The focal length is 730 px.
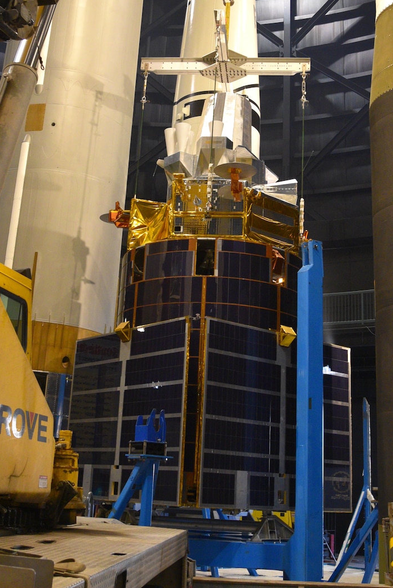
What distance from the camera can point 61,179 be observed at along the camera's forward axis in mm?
15116

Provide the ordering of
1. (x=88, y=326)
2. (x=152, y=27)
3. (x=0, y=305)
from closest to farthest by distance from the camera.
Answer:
(x=0, y=305) < (x=88, y=326) < (x=152, y=27)

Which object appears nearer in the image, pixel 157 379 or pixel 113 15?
pixel 157 379

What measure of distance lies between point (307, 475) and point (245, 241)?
367 cm

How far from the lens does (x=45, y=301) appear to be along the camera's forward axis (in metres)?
14.5

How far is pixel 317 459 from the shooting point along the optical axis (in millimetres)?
10144

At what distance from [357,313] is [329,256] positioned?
3.07 m

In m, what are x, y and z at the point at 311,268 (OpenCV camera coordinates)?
(1.64, -0.38, 10.47)

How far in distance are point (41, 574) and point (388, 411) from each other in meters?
9.49

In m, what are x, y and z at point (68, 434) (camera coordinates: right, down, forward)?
(-1.00, 1.08, 5.86)

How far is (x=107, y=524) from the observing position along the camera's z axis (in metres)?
7.10

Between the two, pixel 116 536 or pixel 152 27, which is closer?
pixel 116 536

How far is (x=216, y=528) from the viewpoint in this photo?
35.9 ft

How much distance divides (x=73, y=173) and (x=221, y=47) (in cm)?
410

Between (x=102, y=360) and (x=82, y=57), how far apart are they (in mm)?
7304

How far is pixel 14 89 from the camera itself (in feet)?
21.8

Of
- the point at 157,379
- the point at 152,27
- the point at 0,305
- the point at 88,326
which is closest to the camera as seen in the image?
the point at 0,305

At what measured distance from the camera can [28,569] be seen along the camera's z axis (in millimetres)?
2603

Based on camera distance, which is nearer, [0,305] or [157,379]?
[0,305]

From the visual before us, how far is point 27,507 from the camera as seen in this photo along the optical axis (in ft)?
18.4

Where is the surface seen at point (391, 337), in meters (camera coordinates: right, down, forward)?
(3.03, 0.65, 11.61)

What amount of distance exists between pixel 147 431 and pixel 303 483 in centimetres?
247

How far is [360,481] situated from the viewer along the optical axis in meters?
28.3
